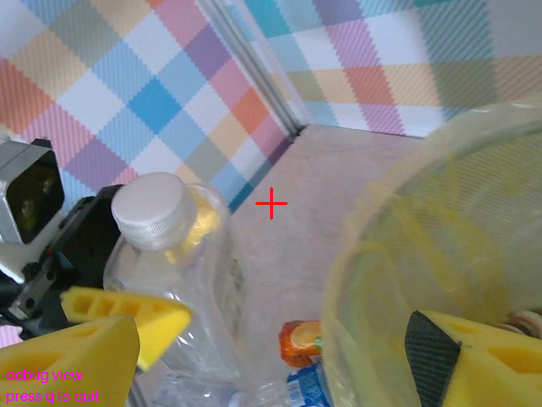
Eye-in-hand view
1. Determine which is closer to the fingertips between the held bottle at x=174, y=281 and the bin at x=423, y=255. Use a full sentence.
Comparing the held bottle at x=174, y=281 with the bin at x=423, y=255, the fingertips are nearer to the held bottle.
